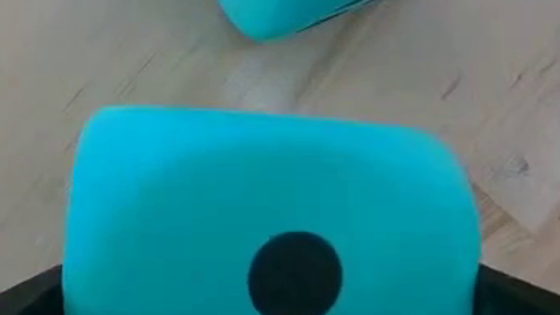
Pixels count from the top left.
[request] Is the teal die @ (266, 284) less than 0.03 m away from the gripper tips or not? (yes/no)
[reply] yes
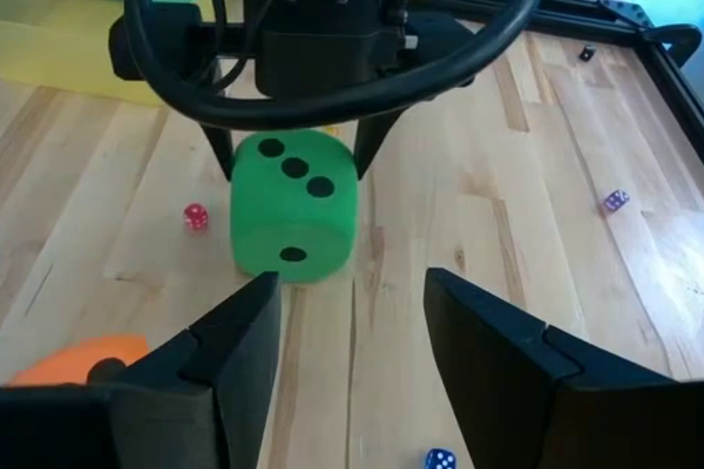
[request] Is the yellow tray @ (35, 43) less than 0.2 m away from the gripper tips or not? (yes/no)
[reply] no
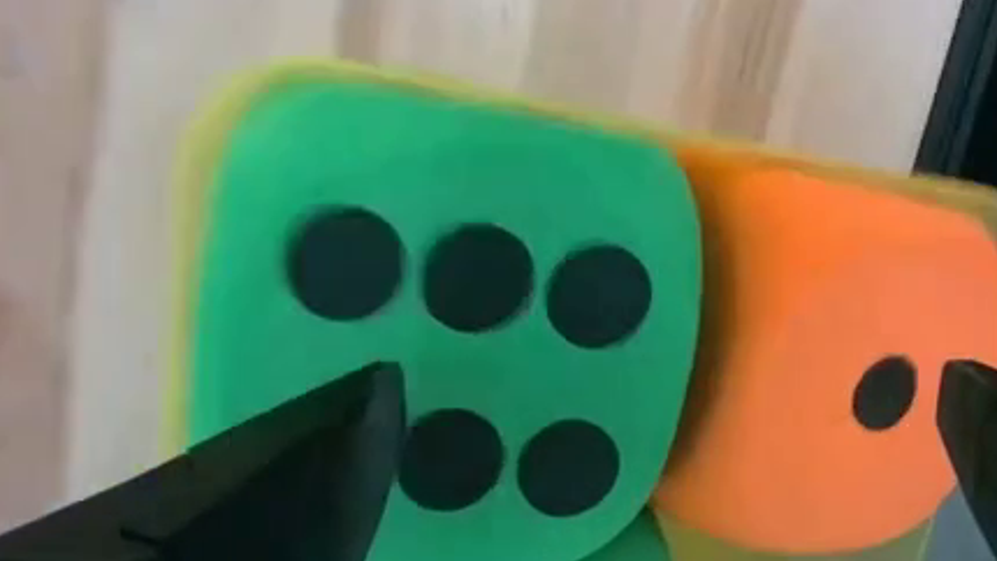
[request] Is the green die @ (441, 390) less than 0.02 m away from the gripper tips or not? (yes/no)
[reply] no
